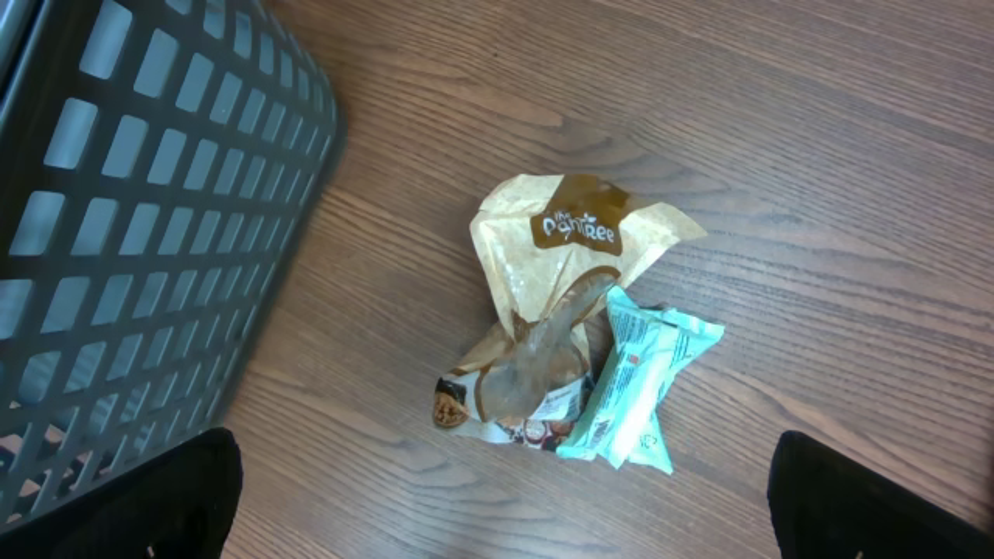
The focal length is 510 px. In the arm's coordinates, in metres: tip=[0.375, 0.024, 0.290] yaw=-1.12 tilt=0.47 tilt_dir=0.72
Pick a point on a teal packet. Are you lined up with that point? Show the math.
Teal packet: at (660, 336)
Going straight down, the gripper lands at: (545, 335)
Error right in the picture ~ 0.076 m
Error up in the picture ~ -0.002 m
Picture right, in the arm's axes = (cos(yaw), sin(yaw)) = (cos(-1.12), sin(-1.12)) = (0.436, -0.900)
Picture up, in the arm's axes = (-sin(yaw), cos(yaw)) = (0.900, 0.436)
Move = error right * picture right + error up * picture up = 0.076 * (0.436, -0.900) + (-0.002) * (0.900, 0.436) = (0.031, -0.069) m
New position = tip + move = (0.375, 0.024) + (0.031, -0.069) = (0.406, -0.045) m
Length of the move = sqrt(0.031**2 + (-0.069)**2) = 0.076 m
Lined up (within 0.02 m)? 0.076 >= 0.02, so no
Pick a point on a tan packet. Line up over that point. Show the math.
Tan packet: at (564, 230)
Going straight down, the gripper lands at: (545, 335)
Error right in the picture ~ 0.011 m
Error up in the picture ~ 0.065 m
Picture right, in the arm's axes = (cos(yaw), sin(yaw)) = (cos(-1.12), sin(-1.12)) = (0.436, -0.900)
Picture up, in the arm's axes = (-sin(yaw), cos(yaw)) = (0.900, 0.436)
Move = error right * picture right + error up * picture up = 0.011 * (0.436, -0.900) + 0.065 * (0.900, 0.436) = (0.063, 0.018) m
New position = tip + move = (0.375, 0.024) + (0.063, 0.018) = (0.438, 0.042) m
Length of the move = sqrt(0.063**2 + 0.018**2) = 0.066 m
Lined up before moving (within 0.02 m)? 0.066 >= 0.02, so no
